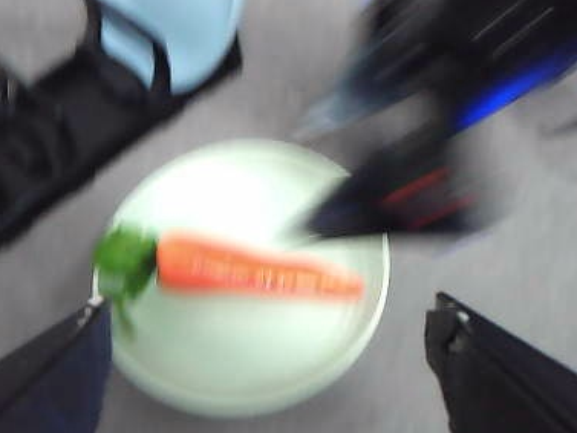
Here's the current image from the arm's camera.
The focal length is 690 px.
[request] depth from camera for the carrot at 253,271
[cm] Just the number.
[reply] 47.5
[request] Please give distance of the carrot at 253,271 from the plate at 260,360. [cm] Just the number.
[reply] 5.9
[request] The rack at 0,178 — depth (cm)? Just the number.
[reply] 54.3
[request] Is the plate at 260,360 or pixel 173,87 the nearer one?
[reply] plate at 260,360
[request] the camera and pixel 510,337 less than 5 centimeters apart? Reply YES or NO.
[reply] NO
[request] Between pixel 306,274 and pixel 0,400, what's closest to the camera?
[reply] pixel 0,400
